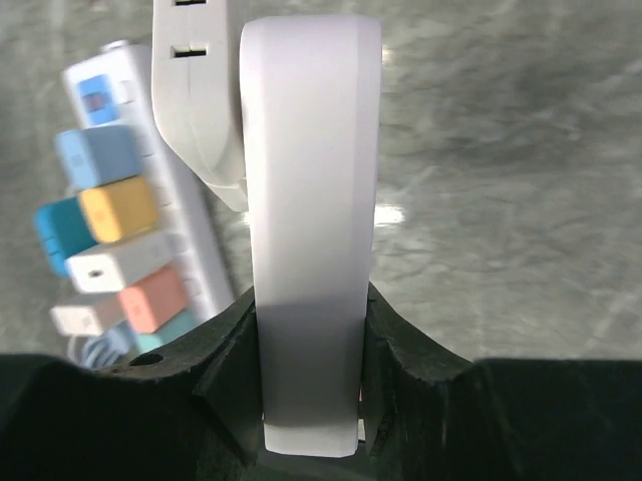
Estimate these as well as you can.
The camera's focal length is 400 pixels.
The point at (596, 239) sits twenty-five centimetres from the camera.
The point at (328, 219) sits nine centimetres from the camera.
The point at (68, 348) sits fifty-two centimetres from the camera.
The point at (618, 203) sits twenty-four centimetres from the camera.
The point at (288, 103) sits eight centimetres from the camera.
